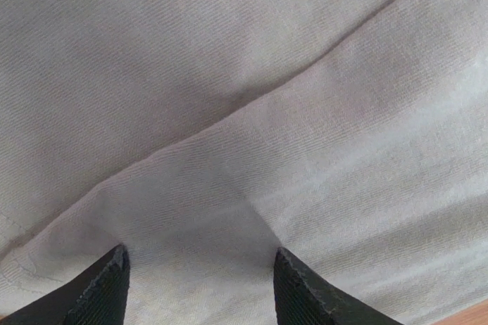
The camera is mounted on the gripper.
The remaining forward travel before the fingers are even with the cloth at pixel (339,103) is 1.3 centimeters.
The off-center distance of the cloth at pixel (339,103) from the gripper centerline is 3.5 centimeters right.
